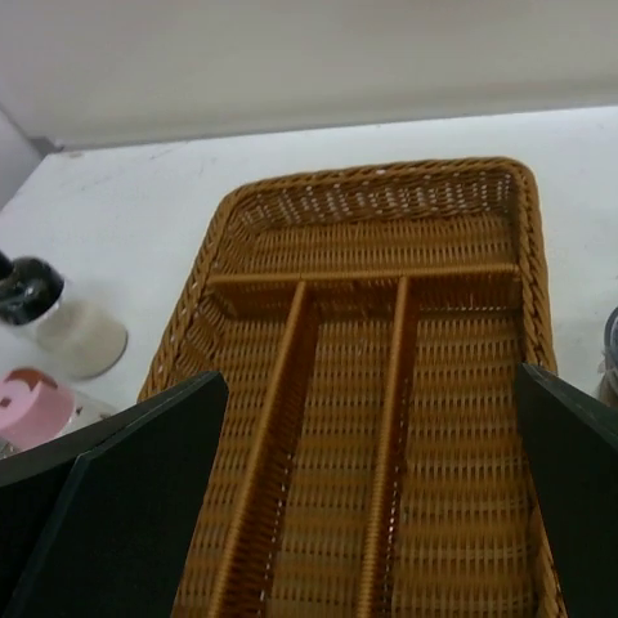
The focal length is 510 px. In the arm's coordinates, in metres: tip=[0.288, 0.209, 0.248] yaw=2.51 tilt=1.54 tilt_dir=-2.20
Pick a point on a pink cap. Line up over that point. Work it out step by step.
Pink cap: at (25, 408)
Spot straight below the gripper: (456, 554)
Offset right in the picture ≈ -0.264 m
Offset up in the picture ≈ 0.081 m
Picture right, in the arm's axes = (cos(yaw), sin(yaw)) = (cos(2.51), sin(2.51)) = (-0.807, 0.590)
Picture up, in the arm's axes = (-sin(yaw), cos(yaw)) = (-0.590, -0.807)
Move = offset right · picture right + offset up · picture up = -0.264 · (-0.807, 0.590) + 0.081 · (-0.590, -0.807) = (0.165, -0.221) m
Target = tip + move = (0.288, 0.209) + (0.165, -0.221) = (0.453, -0.012) m
Distance to move = √(0.165² + (-0.221)²) = 0.276 m
Lined up before the move (within 0.02 m)? 0.276 ≥ 0.02, so no
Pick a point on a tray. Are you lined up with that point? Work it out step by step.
Tray: at (365, 303)
Spot straight below the gripper: (456, 554)
Offset right in the picture ≈ -0.054 m
Offset up in the picture ≈ 0.191 m
Picture right, in the arm's axes = (cos(yaw), sin(yaw)) = (cos(2.51), sin(2.51)) = (-0.807, 0.590)
Picture up, in the arm's axes = (-sin(yaw), cos(yaw)) = (-0.590, -0.807)
Move = offset right · picture right + offset up · picture up = -0.054 · (-0.807, 0.590) + 0.191 · (-0.590, -0.807) = (-0.069, -0.186) m
Target = tip + move = (0.288, 0.209) + (-0.069, -0.186) = (0.219, 0.023) m
Distance to move = √((-0.069)² + (-0.186)²) = 0.198 m
Lined up (within 0.02 m)? 0.198 ≥ 0.02, so no
